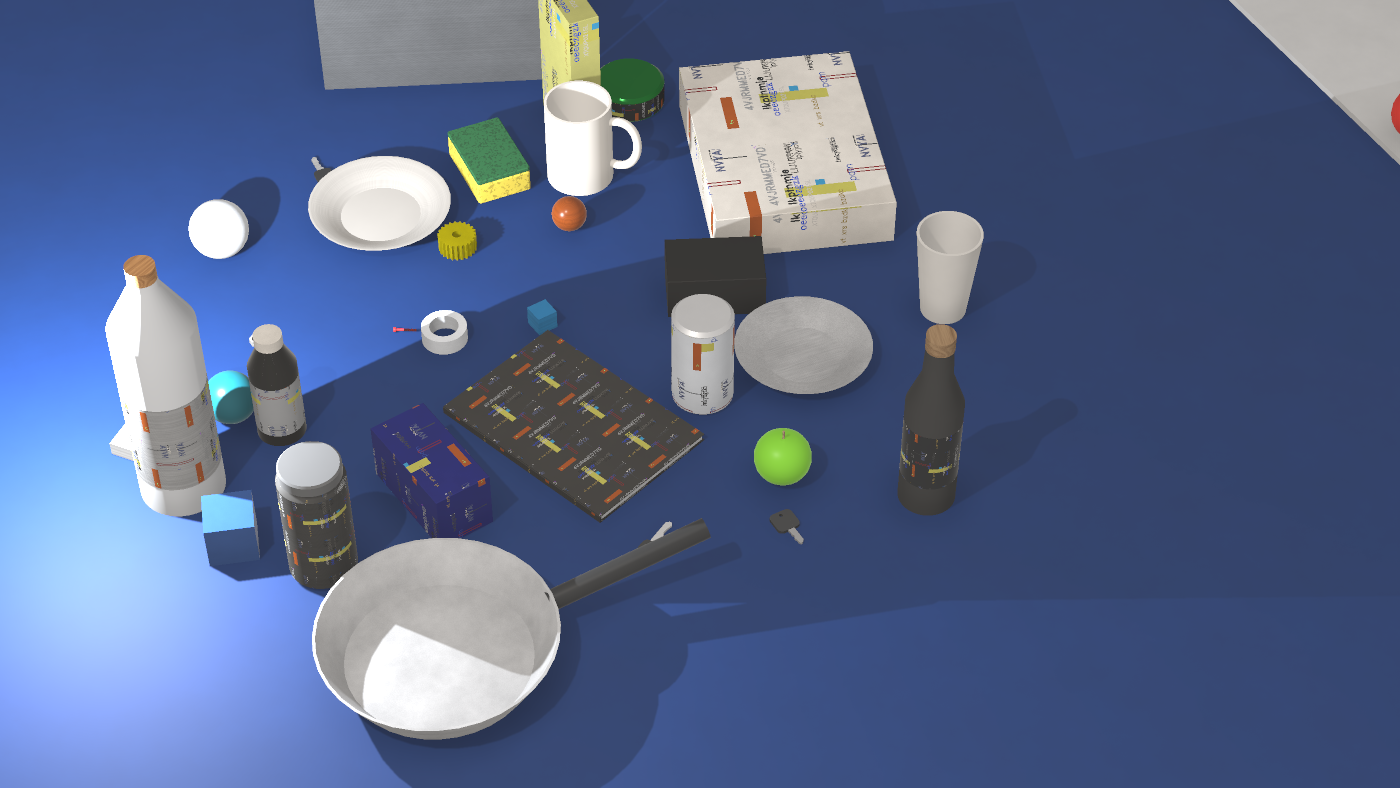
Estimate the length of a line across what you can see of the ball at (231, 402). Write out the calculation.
Actual span ~ 5.6 cm
Opposite edges: (226, 371), (236, 423)
Apparent span = sqrt((236 - 226)**2 + (423 - 371)**2) = 53 px
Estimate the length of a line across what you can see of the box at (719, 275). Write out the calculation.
Actual span ~ 10.9 cm
Opposite edges: (665, 278), (765, 274)
Apparent span = sqrt((765 - 665)**2 + (278 - 274)**2) = 100 px
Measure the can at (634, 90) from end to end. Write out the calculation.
Actual span ~ 6.6 cm
Opposite edges: (607, 90), (663, 90)
Apparent span = 663 - 607 = 56 px
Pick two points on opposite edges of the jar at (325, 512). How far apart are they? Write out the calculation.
Actual span ~ 6.8 cm
Opposite edges: (281, 520), (350, 509)
Apparent span = sqrt((350 - 281)**2 + (520 - 509)**2) = 70 px
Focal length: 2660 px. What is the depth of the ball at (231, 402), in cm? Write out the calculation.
Distance from the camera = focal length * actual span / apparent span = 2660 * 5.6 / 53 = 281.1 cm
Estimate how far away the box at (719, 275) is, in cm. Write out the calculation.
Distance from the camera = focal length * actual span / apparent span = 2660 * 10.9 / 100 = 289.9 cm
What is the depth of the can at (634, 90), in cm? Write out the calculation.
Distance from the camera = focal length * actual span / apparent span = 2660 * 6.6 / 56 = 313.5 cm
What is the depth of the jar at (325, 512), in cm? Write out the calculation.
Distance from the camera = focal length * actual span / apparent span = 2660 * 6.8 / 70 = 258.4 cm
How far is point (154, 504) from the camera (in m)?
2.73
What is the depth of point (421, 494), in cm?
268.3
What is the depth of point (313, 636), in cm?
256.9
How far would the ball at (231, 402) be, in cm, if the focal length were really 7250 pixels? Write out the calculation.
Distance from the camera = focal length * actual span / apparent span = 7250 * 5.6 / 53 = 766.0 cm
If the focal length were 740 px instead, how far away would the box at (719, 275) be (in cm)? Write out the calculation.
Distance from the camera = focal length * actual span / apparent span = 740 * 10.9 / 100 = 80.7 cm
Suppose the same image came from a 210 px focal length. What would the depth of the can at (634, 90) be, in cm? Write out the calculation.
Distance from the camera = focal length * actual span / apparent span = 210 * 6.6 / 56 = 24.8 cm
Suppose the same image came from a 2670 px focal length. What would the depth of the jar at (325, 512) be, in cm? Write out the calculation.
Distance from the camera = focal length * actual span / apparent span = 2670 * 6.8 / 70 = 259.4 cm
